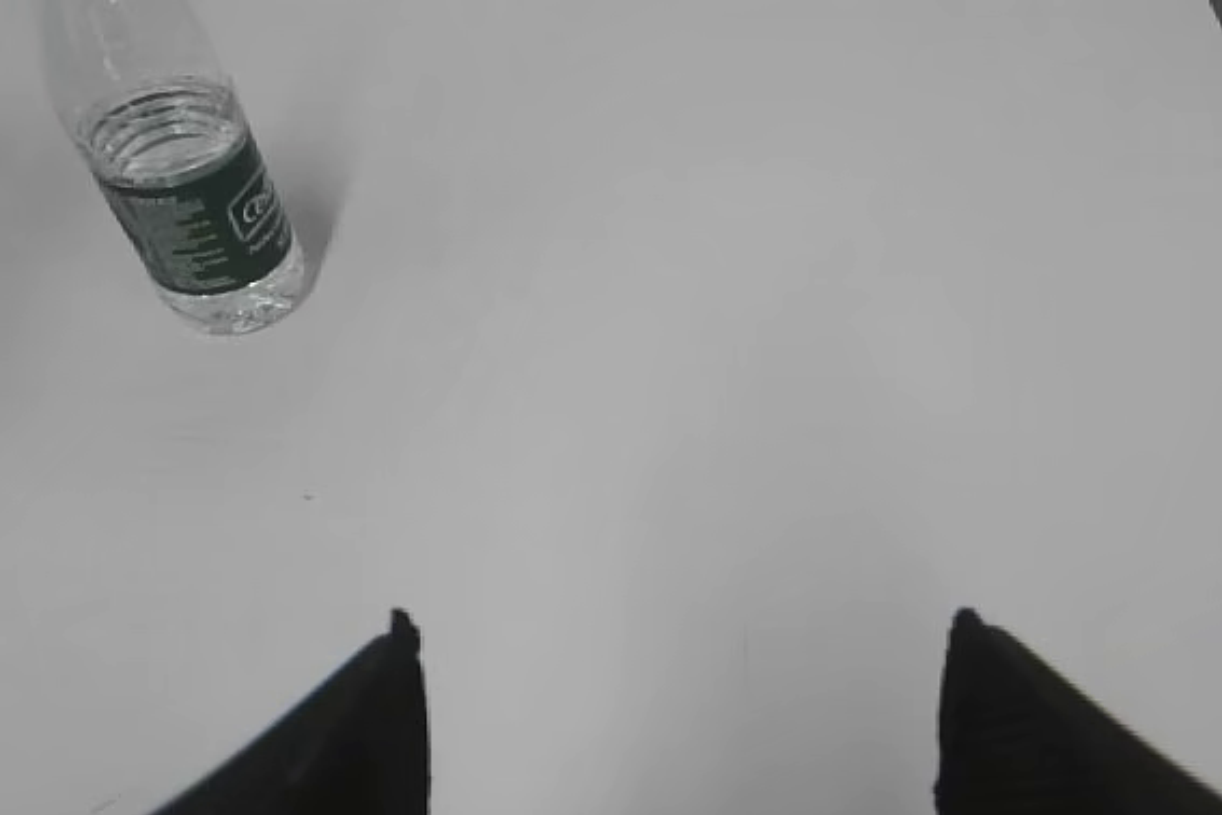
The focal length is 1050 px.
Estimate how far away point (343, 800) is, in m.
0.093
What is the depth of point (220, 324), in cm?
44.0
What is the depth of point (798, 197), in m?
0.505
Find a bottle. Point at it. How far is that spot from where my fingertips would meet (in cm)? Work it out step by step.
Where the fingertips would meet: at (684, 700), depth ≈ 12.1 cm
Bottle: at (145, 102), depth ≈ 37.2 cm
Forward = object depth - fingertip depth = 37.2 - 12.1 = 25.1 cm
Right of the fingertips ≈ -19.0 cm
Down from the fingertips ≈ -15.6 cm
Distance = sqrt(forward^2 + right^2 + down^2) = sqrt(25.1^2 + (-19.0)^2 + (-15.6)^2) = 35.1 cm
